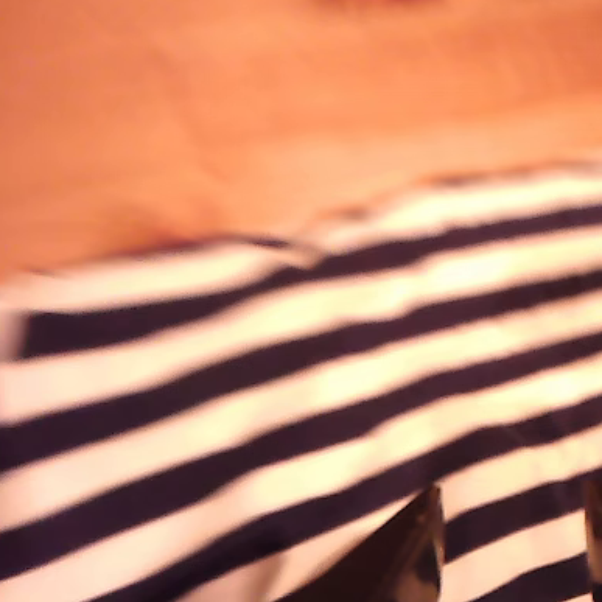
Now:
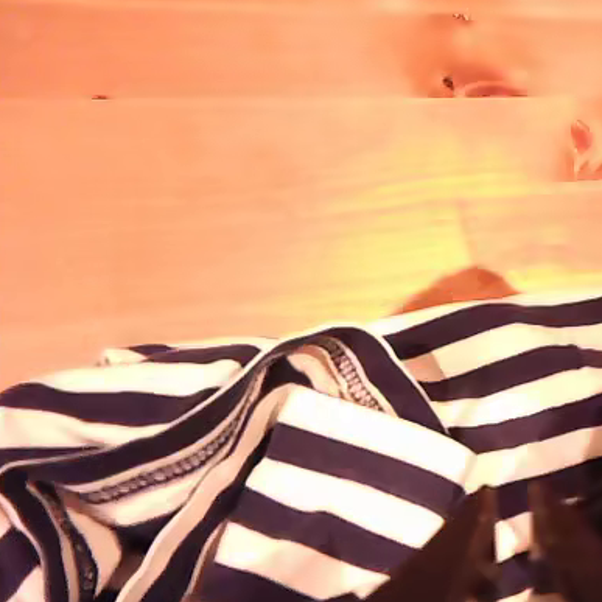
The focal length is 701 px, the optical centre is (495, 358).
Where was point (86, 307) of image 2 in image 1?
out of view
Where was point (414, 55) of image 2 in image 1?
out of view
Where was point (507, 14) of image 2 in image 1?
out of view
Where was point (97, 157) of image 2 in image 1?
out of view
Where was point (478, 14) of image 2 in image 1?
out of view
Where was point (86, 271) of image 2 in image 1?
out of view
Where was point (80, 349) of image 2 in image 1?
out of view
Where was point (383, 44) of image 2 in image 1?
out of view
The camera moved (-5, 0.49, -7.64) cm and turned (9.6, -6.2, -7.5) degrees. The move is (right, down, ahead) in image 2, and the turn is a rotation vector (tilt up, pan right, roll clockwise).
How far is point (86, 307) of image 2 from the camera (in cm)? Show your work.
Same point in image 1: out of view, so can't triangulate
Estimated depth ~ 25.2 cm
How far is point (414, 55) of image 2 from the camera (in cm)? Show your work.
Same point in image 1: out of view, so can't triangulate
Estimated depth ~ 33.4 cm
